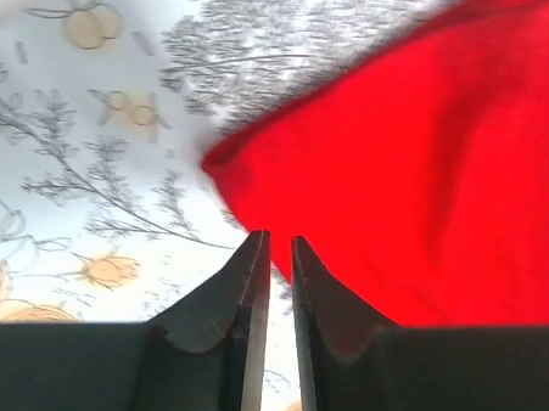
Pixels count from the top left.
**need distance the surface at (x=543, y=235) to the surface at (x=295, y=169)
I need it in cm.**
Around 15.4 centimeters.

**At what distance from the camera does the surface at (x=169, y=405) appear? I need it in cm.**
Approximately 4.9 centimeters.

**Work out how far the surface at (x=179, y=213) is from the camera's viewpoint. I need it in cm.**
Somewhere near 17.7 centimeters.

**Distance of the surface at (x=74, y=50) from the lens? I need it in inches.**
It's roughly 5.2 inches from the lens.

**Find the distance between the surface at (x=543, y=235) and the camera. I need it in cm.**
Approximately 24.8 centimeters.

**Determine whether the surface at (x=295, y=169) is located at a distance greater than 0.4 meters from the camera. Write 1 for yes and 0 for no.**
0

